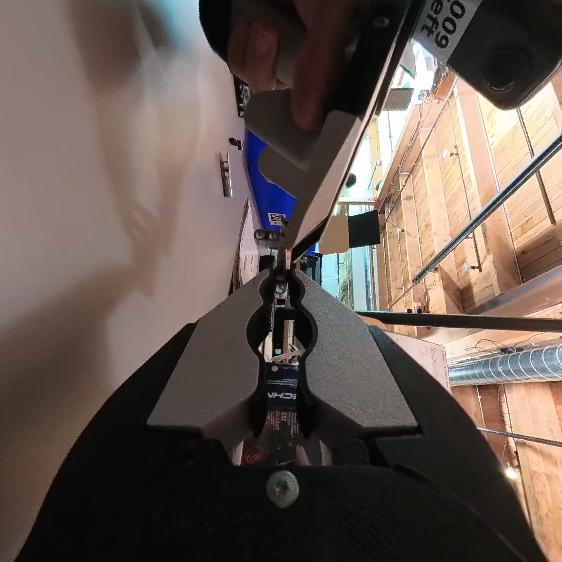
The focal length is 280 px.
Is the point at (191, 279) nearer the camera than the point at (536, 160), or is it the reverse? point at (191, 279)
How far does the camera sit from the point at (335, 61), in millimetres? Digits only. 133
Depth ordering question: the point at (26, 520) in front of the point at (478, 151) relative to the camera? (yes/no) yes
Depth of the point at (510, 286) from the viewer, in millimetres? Digits only. 3321
Length of the straight line joining the point at (191, 279) and the point at (335, 61), in millimetres? Digits only. 146
